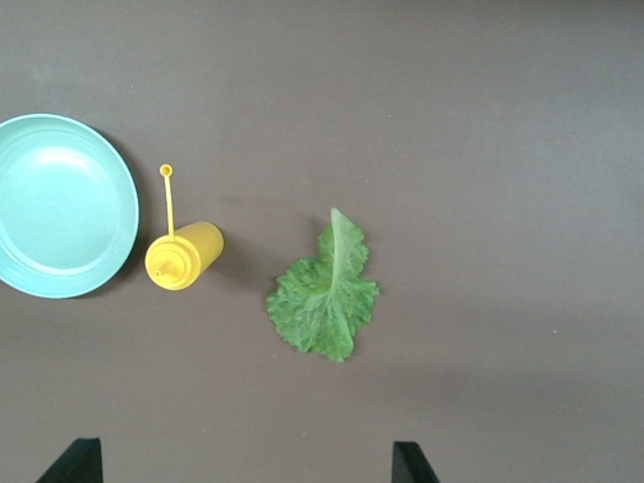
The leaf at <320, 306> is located 15.4 in from the end effector's fingertips.
